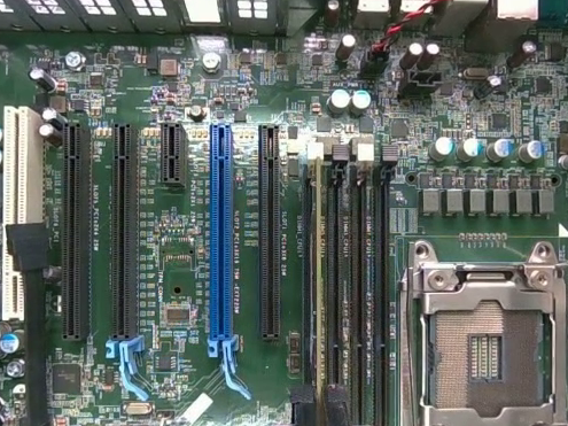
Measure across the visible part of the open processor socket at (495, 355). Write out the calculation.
Actual size ≈ 7.3 cm
Edges: (408, 355), (567, 356)
Size in pixels = sqrt((567 - 408)^2 + (356 - 355)^2) = 159 px
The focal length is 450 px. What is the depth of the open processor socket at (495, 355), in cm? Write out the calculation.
Depth = focal length * actual size / size in pixels = 450 * 7.3 / 159 = 20.7 cm
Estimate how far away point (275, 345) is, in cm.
19.7
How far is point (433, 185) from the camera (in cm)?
20.1
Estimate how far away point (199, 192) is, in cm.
19.6
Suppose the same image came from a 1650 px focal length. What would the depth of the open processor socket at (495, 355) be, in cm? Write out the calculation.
Depth = focal length * actual size / size in pixels = 1650 * 7.3 / 159 = 75.8 cm
